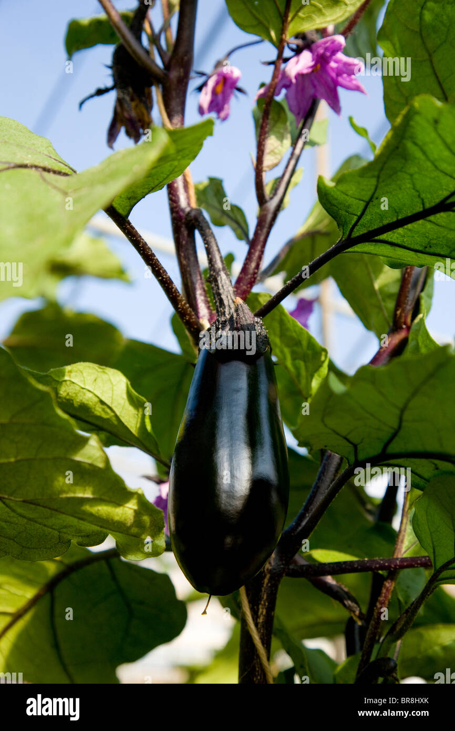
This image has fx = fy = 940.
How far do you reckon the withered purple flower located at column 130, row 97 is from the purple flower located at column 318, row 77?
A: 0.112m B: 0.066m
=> A
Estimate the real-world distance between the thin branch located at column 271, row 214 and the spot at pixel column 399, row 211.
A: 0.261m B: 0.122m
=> B
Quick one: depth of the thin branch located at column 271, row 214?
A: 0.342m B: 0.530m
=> B
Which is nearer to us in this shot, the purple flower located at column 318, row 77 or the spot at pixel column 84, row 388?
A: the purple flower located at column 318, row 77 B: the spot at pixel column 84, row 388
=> B
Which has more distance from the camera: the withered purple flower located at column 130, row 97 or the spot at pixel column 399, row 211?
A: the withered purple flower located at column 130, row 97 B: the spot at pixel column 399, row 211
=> A
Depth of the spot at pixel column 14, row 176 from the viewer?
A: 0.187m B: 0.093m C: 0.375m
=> C
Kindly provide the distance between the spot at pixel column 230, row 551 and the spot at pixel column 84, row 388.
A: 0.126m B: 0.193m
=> A
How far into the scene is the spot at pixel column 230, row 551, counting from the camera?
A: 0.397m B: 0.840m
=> A
